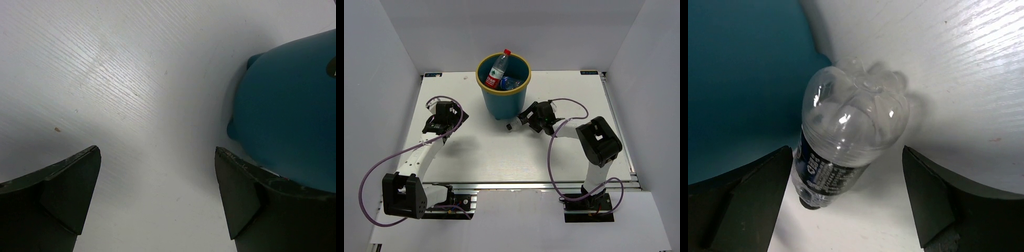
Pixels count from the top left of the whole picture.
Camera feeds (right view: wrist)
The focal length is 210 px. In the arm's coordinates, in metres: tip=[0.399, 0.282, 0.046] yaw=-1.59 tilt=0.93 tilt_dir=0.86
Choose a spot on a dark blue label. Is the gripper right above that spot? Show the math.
Dark blue label: pixel (827, 174)
Where the gripper would land: (847, 152)
Error right in the image ≈ 0.007 m, after correcting for the viewing angle (in raw pixels, the point is left of the landing spot)
Error up in the image ≈ -0.005 m
Image right, in the arm's axes = (cos(yaw), sin(yaw)) = (cos(-1.59), sin(-1.59)) = (-0.019, -1.000)
Image up, in the arm's axes = (-sin(yaw), cos(yaw)) = (1.000, -0.019)
Move = error right × image right + error up × image up = 0.007 × (-0.019, -1.000) + (-0.005) × (1.000, -0.019) = (-0.005, -0.007) m
New position = tip + move = (0.399, 0.282) + (-0.005, -0.007) = (0.394, 0.275) m
Distance to move = √((-0.005)² + (-0.007)²) = 0.009 m
Lined up (within 0.02 m)? 0.009 < 0.02, so yes
